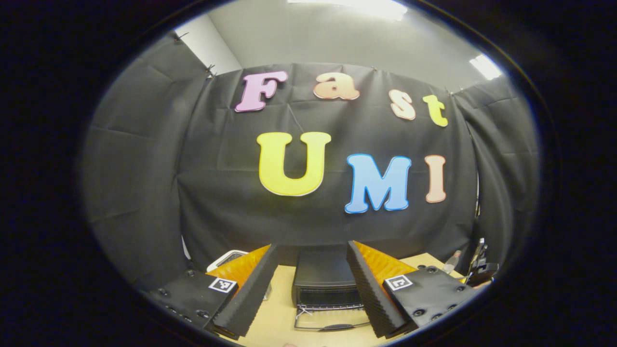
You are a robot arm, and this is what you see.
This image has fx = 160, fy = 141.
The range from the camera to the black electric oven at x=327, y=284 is 337mm.
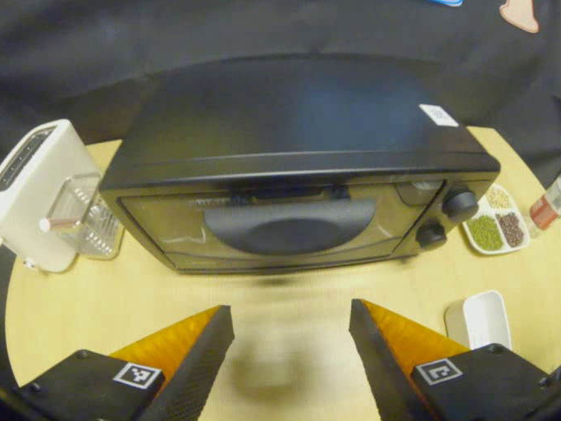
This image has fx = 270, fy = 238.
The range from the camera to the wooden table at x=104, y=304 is 253mm.
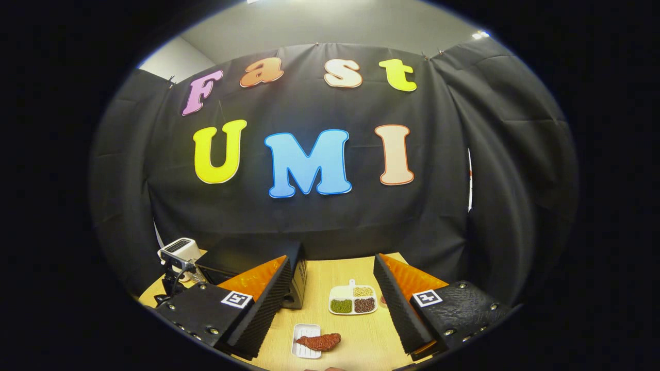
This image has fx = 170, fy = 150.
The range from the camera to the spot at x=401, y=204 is 668mm.
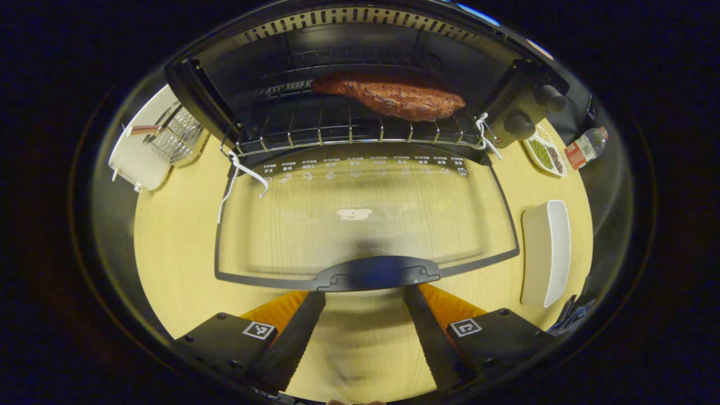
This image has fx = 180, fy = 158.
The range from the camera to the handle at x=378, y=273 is 109mm.
